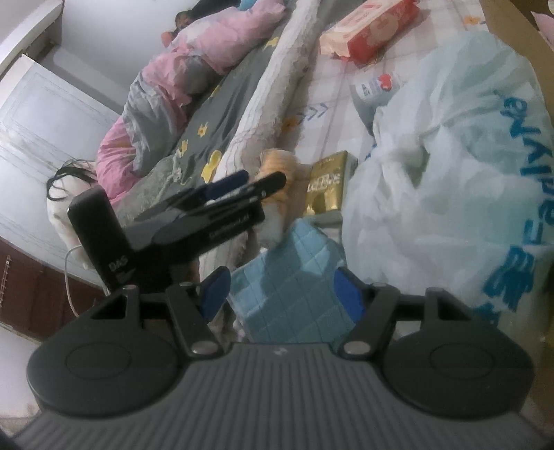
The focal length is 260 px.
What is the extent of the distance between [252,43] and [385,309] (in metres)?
0.913

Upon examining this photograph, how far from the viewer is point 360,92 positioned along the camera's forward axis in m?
0.263

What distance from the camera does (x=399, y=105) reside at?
0.160 m

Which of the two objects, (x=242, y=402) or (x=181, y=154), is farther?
(x=181, y=154)

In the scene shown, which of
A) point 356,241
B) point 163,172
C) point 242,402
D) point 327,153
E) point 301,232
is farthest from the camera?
point 163,172

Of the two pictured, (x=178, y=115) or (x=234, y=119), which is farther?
(x=178, y=115)

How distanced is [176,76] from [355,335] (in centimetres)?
107.3

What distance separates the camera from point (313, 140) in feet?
1.219

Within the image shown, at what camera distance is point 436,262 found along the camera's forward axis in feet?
0.337

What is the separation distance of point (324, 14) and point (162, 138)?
0.735 m

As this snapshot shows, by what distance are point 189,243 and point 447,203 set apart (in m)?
0.167

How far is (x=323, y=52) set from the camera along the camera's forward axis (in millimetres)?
432

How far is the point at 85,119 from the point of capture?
2.147 m

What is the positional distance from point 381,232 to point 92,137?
310.8 centimetres

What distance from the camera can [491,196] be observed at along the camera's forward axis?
3.42 inches

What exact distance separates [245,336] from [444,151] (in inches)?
11.23

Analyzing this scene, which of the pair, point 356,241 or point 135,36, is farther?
point 135,36

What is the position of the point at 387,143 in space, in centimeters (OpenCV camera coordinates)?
(6.9, -4.5, 15.4)

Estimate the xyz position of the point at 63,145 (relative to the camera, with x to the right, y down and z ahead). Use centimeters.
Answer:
(-233.6, -71.0, 197.4)

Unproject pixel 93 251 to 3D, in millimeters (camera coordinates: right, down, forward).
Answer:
(-143, 30, 157)

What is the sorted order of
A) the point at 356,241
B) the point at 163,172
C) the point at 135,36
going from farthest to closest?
the point at 135,36, the point at 163,172, the point at 356,241

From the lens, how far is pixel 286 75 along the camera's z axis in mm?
429

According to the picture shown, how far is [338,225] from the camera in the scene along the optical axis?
27.7 centimetres
